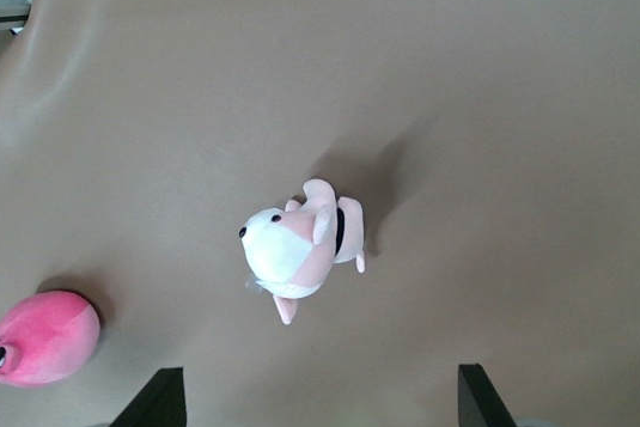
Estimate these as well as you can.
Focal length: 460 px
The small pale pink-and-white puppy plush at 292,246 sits 36 cm from the gripper's fingertips.
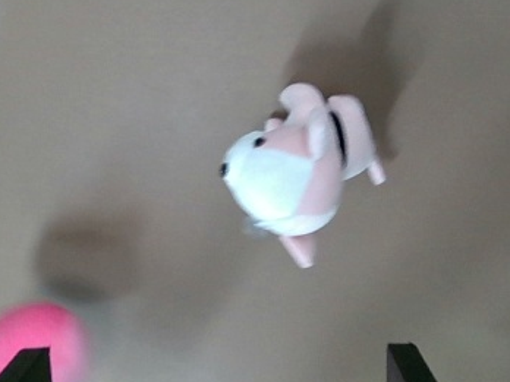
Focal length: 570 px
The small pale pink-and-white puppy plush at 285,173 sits 35 cm from the gripper's fingertips.
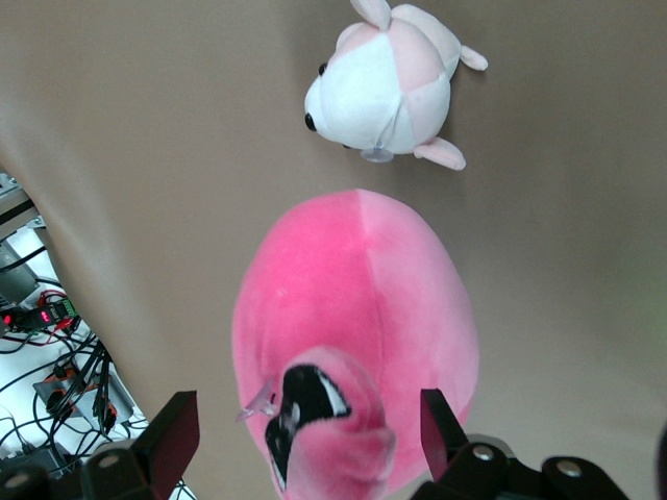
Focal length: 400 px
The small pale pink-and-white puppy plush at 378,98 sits 21 cm from the gripper's fingertips.
